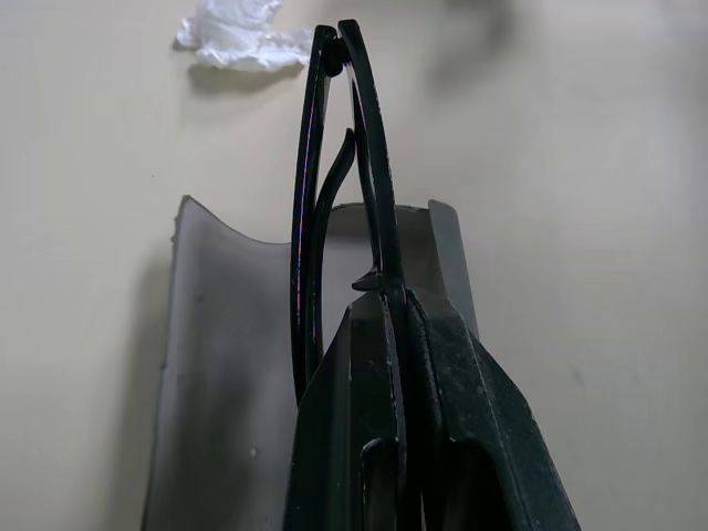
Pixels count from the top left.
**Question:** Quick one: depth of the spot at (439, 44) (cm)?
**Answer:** It's roughly 25.6 centimetres from the lens.

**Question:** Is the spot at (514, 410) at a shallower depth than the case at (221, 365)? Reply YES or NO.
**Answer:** YES.

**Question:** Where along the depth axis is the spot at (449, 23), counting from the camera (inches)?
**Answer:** Looks like 10.4 inches.

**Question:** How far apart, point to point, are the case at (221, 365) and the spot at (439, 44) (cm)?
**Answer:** roughly 21.7 centimetres

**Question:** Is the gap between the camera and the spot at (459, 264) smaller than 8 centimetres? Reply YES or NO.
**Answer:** NO.

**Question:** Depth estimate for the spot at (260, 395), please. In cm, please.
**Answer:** Maybe 16.3 centimetres.

